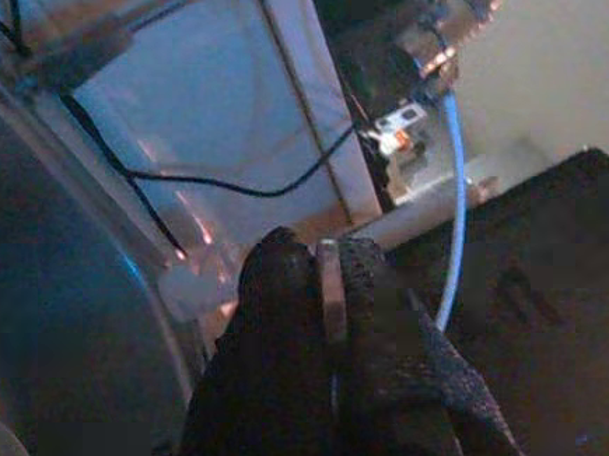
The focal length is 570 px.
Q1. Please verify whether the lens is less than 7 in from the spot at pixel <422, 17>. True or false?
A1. false

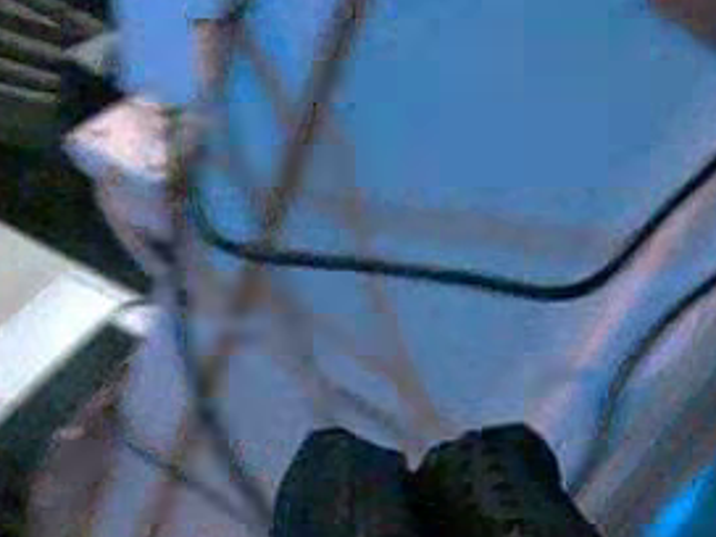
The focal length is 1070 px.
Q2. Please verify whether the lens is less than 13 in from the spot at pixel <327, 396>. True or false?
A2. false

